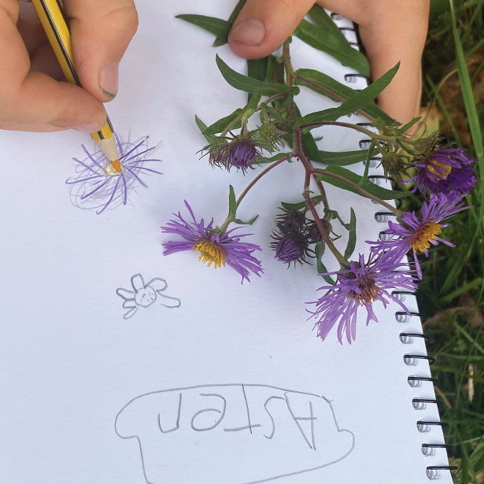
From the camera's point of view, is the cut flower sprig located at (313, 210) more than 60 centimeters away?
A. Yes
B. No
B
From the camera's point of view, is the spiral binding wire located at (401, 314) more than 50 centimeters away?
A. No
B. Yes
A
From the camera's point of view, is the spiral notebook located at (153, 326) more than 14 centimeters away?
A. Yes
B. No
A
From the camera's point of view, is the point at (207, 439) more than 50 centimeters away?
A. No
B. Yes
A
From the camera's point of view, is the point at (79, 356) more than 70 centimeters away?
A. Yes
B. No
B
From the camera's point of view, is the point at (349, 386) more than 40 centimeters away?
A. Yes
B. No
B
